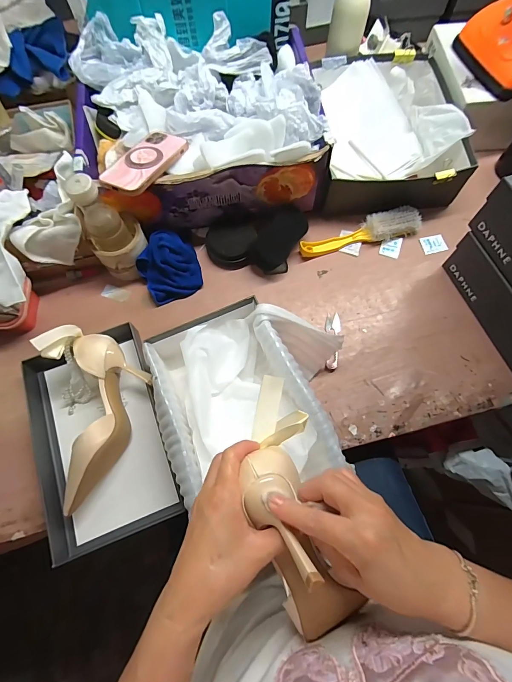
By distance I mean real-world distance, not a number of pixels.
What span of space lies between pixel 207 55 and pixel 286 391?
1.748ft

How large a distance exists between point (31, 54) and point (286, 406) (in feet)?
2.485

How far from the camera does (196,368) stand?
0.471 meters

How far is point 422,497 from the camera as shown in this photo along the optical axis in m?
1.037

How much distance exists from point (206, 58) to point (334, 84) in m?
0.296

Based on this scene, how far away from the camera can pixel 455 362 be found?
1.854 ft

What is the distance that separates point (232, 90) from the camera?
551mm

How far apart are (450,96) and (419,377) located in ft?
1.759

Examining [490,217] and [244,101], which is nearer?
[490,217]

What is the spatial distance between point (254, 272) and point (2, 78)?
56.9 centimetres

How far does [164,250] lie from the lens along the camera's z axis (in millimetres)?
579

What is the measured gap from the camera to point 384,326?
1.929 feet

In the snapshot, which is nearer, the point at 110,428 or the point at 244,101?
the point at 110,428

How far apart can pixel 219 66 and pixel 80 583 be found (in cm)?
135.0

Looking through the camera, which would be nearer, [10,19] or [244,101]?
[244,101]

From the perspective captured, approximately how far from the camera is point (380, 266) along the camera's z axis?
0.630 metres

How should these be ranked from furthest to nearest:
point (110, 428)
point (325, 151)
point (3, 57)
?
point (3, 57) > point (325, 151) > point (110, 428)

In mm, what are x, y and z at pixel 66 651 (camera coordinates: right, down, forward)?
(-533, 874, 964)

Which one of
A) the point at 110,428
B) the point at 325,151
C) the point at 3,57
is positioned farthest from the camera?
the point at 3,57

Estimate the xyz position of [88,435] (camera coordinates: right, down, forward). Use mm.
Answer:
(-227, 128, 466)

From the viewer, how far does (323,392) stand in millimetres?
553

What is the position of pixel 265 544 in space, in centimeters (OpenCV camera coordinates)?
(0.8, 17.0, 28.6)

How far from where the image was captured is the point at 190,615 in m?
0.253
